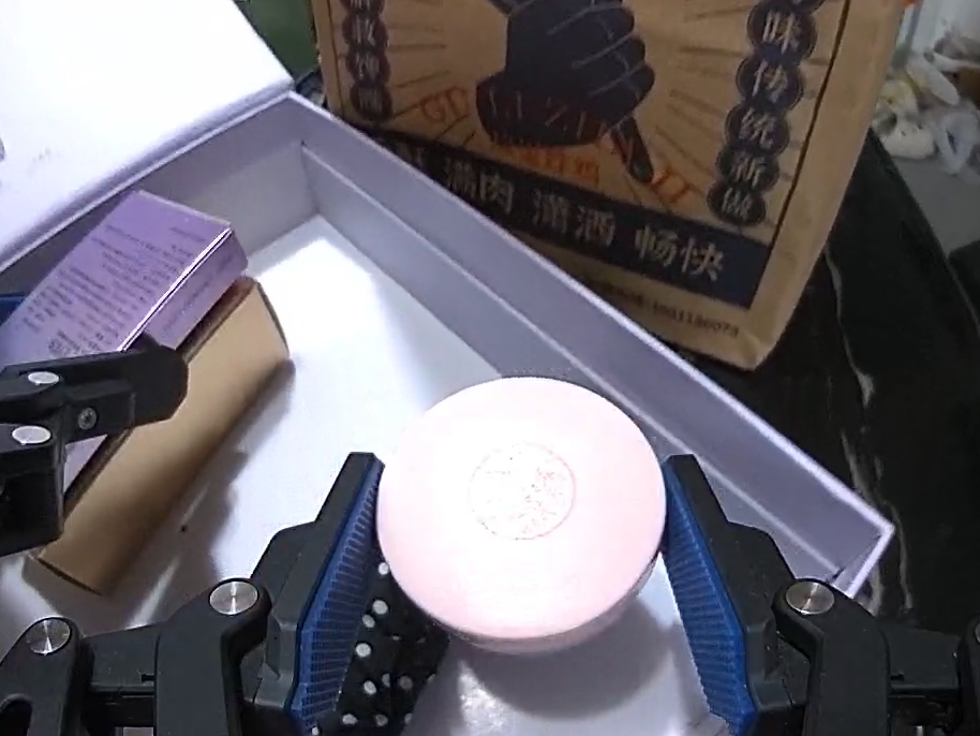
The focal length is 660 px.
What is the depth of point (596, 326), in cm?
14.7
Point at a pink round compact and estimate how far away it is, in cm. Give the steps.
Location: (521, 506)
Edges: (377, 514), (664, 514)
Span in pixels = 664 - 377 = 287 px
True span ≈ 4.7 cm
Distance from the camera = focal length · true span / span in pixels = 660 · 4.7 / 287 = 10.8 cm
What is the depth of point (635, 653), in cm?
14.1
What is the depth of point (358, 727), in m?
0.118
